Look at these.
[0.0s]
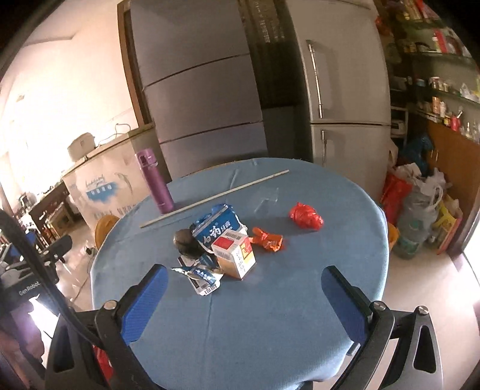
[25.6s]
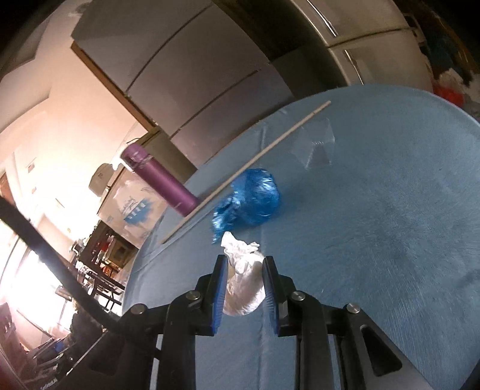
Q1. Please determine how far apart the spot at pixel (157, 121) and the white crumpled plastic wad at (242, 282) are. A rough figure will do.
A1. 860 mm

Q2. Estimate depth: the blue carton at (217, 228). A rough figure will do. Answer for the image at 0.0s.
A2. 361 mm

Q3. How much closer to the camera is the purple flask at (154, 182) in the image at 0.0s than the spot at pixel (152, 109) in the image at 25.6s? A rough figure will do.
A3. 137 mm

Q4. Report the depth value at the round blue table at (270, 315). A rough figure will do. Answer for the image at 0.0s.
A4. 266 mm

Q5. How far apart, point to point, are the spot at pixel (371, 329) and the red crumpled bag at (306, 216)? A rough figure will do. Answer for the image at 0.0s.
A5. 362 mm

